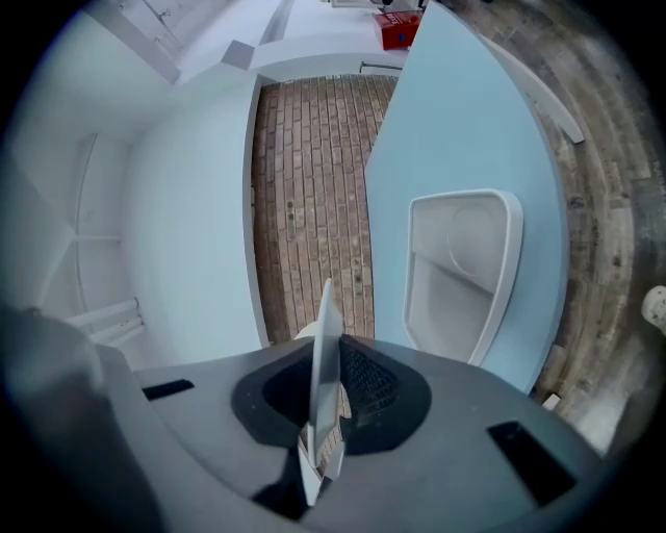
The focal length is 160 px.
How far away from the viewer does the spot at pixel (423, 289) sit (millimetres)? 314 millimetres.
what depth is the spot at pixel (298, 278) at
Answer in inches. 37.3 inches.
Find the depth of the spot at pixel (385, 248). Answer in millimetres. 630 millimetres.
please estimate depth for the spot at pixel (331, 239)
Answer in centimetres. 91.7 centimetres.
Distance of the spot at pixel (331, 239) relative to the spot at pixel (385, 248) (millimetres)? 375 millimetres.
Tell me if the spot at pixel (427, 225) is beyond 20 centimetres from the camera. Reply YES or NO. YES.
